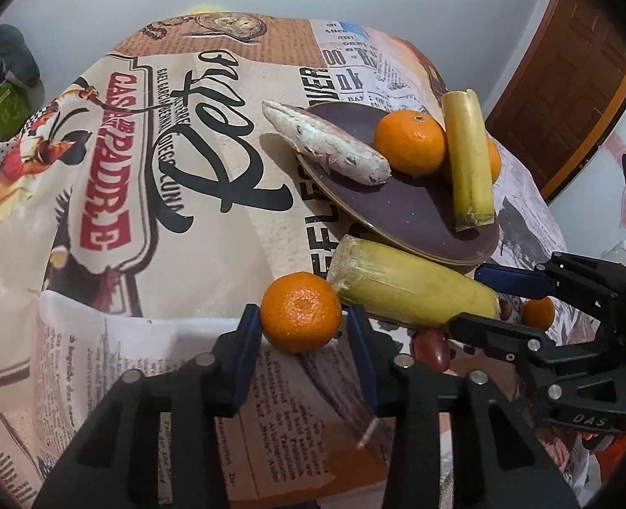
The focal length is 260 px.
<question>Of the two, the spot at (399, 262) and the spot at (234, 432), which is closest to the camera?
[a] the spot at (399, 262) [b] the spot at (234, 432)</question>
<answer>[b]</answer>
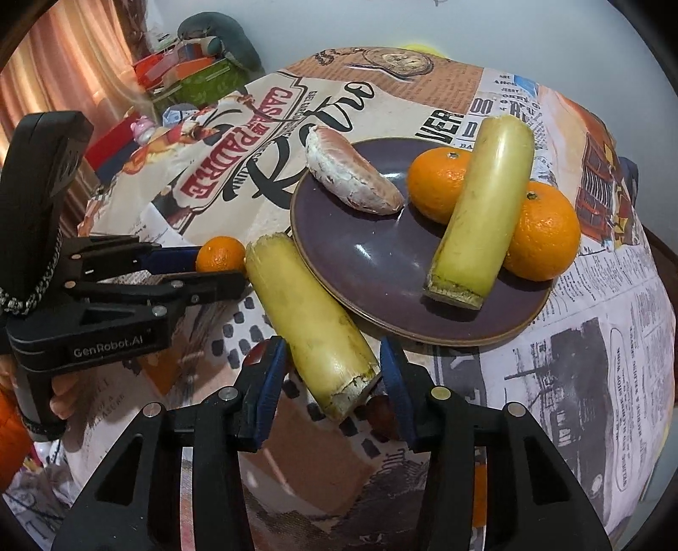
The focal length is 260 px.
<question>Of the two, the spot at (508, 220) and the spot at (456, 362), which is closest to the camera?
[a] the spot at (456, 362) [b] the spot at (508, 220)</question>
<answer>[b]</answer>
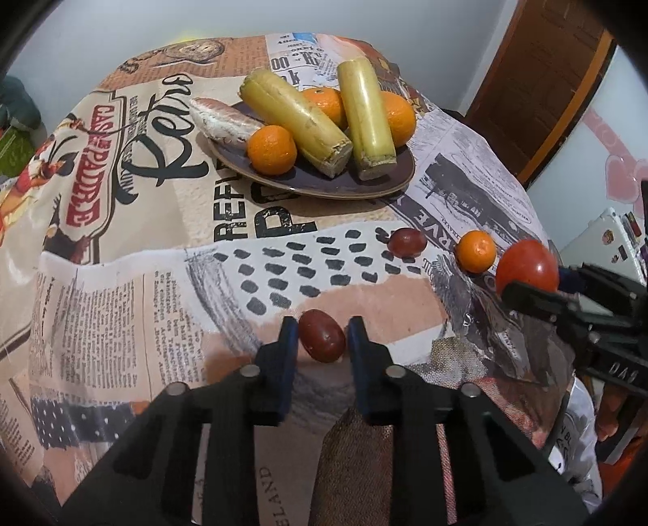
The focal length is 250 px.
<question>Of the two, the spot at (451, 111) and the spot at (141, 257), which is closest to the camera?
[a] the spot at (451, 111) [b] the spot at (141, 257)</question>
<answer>[b]</answer>
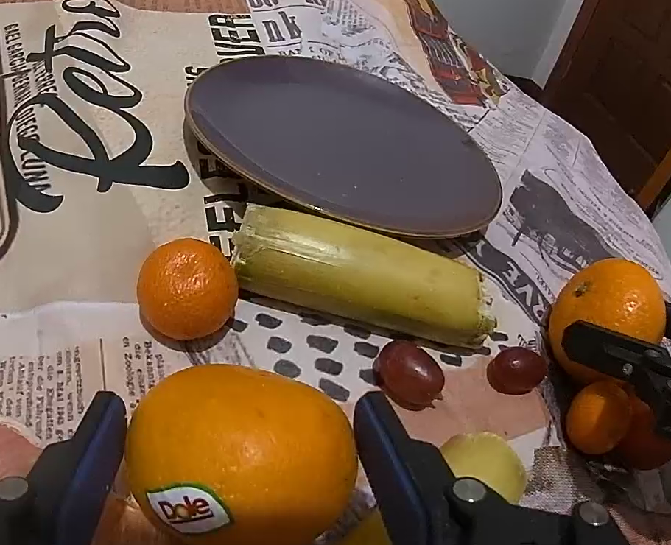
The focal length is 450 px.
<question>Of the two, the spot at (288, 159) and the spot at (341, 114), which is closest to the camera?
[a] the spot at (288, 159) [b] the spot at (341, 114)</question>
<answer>[a]</answer>
